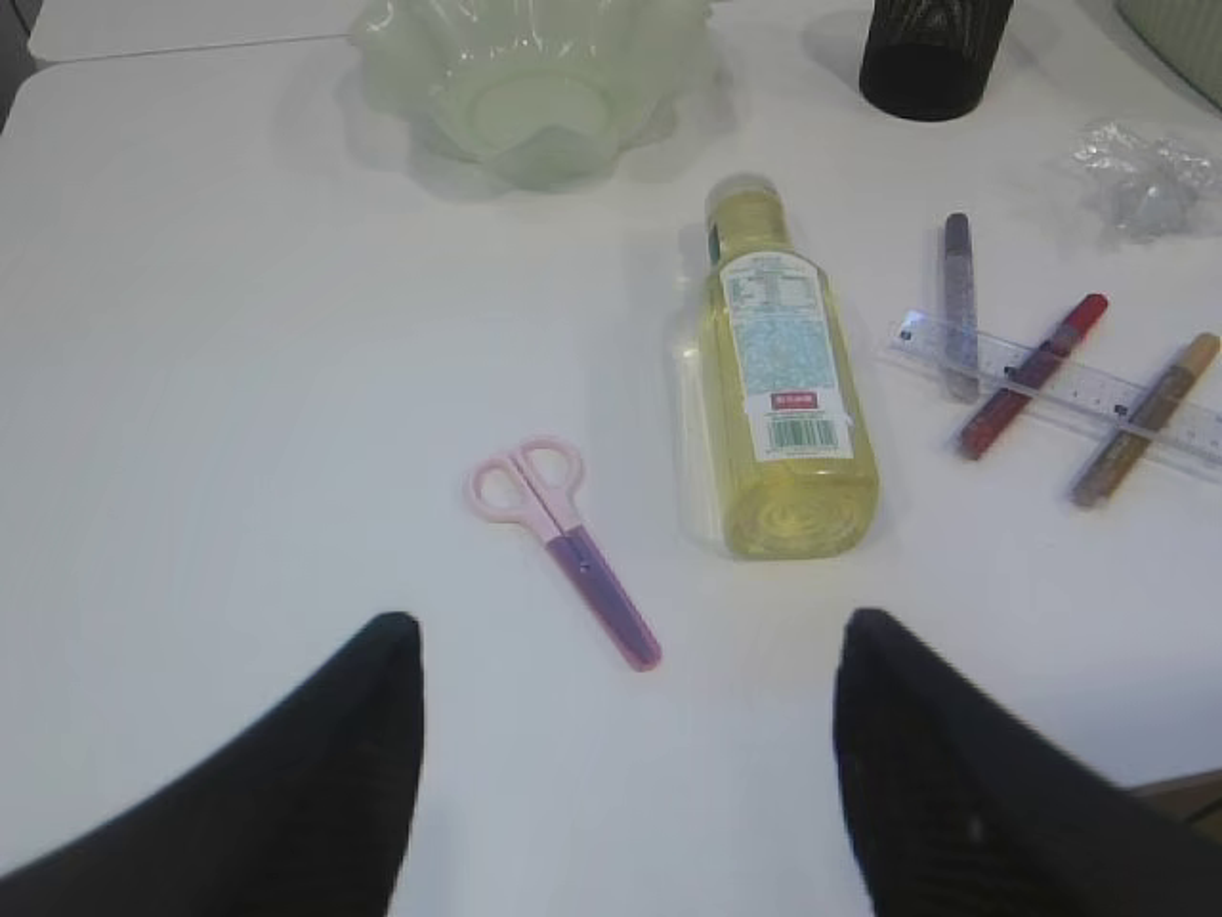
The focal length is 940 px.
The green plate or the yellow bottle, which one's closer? Going with the yellow bottle.
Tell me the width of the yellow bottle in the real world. I'd say 6.0 centimeters.
